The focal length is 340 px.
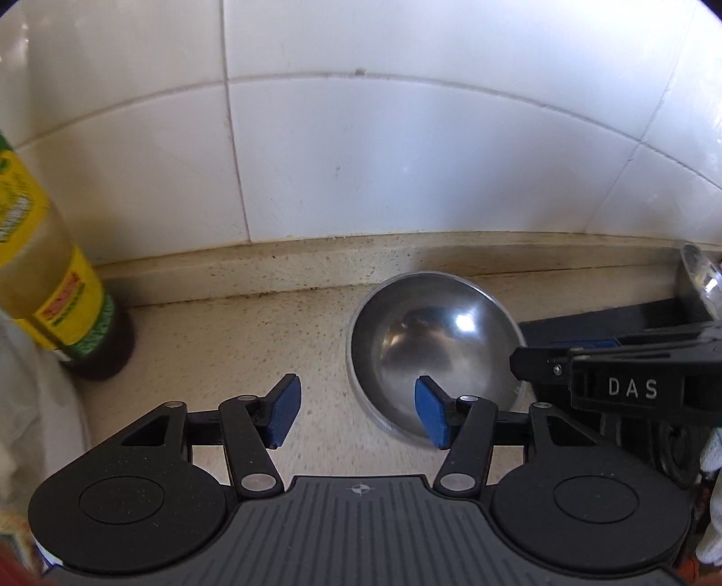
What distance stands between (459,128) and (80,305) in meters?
0.257

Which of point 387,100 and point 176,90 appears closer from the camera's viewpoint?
point 176,90

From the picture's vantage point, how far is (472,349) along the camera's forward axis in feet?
0.662

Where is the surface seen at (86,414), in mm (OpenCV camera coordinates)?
(-207, 84, 182)

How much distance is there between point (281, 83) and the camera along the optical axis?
5.60 inches

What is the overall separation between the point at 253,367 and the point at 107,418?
0.124 meters

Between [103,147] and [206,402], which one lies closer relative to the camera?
[103,147]

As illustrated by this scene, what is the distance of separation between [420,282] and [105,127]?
21.3cm

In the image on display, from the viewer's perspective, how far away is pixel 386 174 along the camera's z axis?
207 mm

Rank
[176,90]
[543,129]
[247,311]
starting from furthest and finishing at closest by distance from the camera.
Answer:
[247,311], [543,129], [176,90]

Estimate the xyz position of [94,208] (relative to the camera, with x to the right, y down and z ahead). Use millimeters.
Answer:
(-179, -64, 168)

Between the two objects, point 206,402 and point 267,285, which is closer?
point 206,402

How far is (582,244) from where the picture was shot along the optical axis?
0.288 m

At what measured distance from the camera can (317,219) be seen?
0.747ft

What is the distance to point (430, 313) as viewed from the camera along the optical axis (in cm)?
20.8

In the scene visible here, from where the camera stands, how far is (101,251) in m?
0.198

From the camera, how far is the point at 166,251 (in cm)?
21.8

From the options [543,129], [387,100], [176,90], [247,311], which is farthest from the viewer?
[247,311]

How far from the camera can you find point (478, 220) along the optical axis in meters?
0.257

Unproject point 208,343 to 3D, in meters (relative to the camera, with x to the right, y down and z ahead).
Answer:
(-0.112, 0.030, 0.231)

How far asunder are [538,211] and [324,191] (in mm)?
185

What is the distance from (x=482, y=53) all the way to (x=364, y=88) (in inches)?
2.80

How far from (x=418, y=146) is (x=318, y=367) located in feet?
0.530
